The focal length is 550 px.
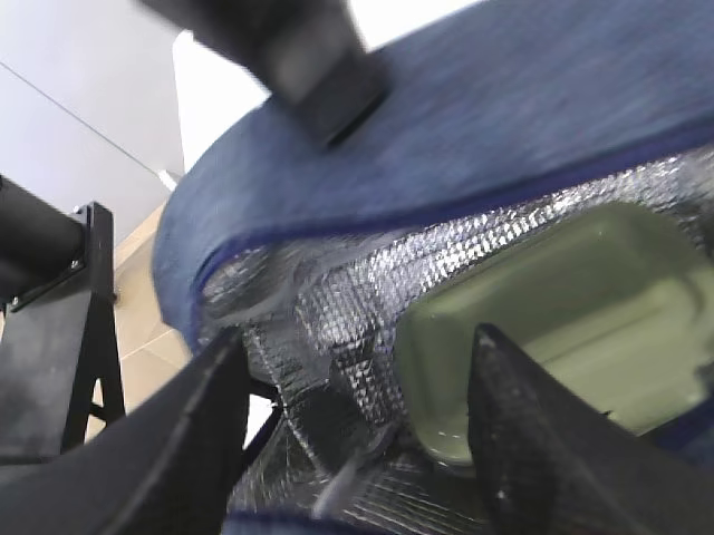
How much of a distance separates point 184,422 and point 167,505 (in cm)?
1.2

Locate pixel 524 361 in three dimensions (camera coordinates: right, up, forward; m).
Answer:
(0.030, -0.021, 0.100)

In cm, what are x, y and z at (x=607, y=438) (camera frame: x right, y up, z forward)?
(3.4, -2.6, 7.6)

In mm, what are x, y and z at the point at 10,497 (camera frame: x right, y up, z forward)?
(-40, -29, 63)

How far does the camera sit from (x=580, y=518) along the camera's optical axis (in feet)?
0.213

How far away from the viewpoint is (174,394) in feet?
0.297

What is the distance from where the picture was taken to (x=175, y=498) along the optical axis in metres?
0.079

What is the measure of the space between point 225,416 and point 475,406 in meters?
0.050

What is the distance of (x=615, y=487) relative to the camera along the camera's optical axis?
6.4 centimetres

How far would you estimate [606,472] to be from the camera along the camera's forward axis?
0.222 ft

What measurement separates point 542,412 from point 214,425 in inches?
2.18

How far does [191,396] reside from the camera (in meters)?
0.090

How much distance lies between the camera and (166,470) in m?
0.076

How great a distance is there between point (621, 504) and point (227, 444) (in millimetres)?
71

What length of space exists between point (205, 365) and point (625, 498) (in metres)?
0.069

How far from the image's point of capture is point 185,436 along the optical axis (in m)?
0.083

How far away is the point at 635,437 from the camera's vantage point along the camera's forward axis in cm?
7.7
